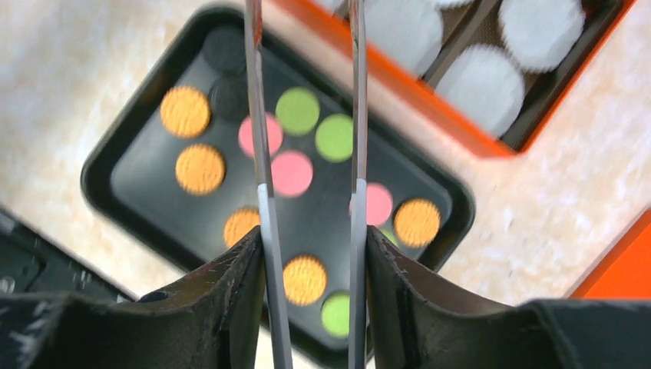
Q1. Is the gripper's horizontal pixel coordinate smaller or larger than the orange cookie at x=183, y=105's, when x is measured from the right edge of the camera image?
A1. smaller

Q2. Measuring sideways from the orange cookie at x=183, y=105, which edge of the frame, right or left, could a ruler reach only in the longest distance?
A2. right

